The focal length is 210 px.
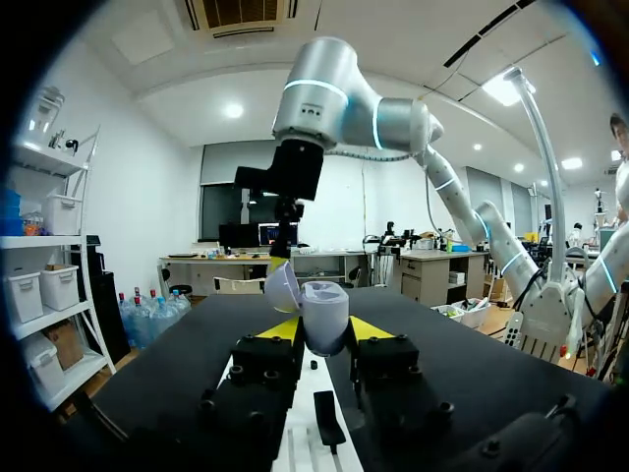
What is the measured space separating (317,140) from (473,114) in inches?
112.20

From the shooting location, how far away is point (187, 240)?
2720 mm

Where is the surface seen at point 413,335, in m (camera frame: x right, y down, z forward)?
(0.182, 0.195, 0.364)

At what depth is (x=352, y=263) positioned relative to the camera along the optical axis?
2867 mm

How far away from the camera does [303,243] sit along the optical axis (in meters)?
2.982

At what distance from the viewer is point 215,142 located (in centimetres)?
271.5

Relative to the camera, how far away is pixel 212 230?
9.541ft

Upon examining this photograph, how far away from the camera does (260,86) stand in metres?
1.612

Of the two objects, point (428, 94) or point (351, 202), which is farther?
point (351, 202)

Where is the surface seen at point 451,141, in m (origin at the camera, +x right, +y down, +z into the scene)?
(2.099, -1.633, 2.653)

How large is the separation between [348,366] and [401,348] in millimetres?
260

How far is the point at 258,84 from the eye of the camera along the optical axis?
1.576m

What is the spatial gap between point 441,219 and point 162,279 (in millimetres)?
4417

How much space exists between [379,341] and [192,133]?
10.906 feet

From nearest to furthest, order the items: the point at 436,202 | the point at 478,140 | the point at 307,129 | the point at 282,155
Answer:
the point at 307,129 → the point at 282,155 → the point at 478,140 → the point at 436,202

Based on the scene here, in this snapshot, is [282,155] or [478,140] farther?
[478,140]

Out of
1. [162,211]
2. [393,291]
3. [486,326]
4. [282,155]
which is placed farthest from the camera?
[162,211]

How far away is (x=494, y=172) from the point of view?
3587 millimetres

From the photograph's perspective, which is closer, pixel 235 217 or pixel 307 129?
pixel 307 129

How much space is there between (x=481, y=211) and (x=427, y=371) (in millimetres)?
604

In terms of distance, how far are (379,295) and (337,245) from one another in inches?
93.89

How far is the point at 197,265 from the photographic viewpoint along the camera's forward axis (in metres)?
2.628

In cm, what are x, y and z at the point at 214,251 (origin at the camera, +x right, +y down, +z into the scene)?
(-129.5, 13.0, 221.2)
